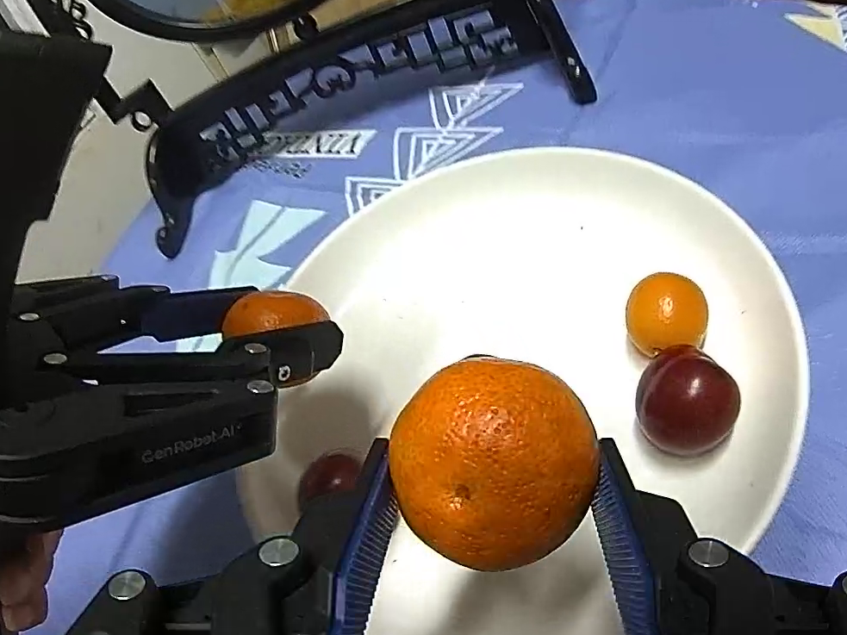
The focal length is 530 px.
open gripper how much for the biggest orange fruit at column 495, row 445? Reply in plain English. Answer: Approximately 43 mm.
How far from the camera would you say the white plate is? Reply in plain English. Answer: Estimated at 281 mm.
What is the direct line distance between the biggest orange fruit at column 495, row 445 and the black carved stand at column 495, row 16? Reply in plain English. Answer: About 380 mm, straight-line.
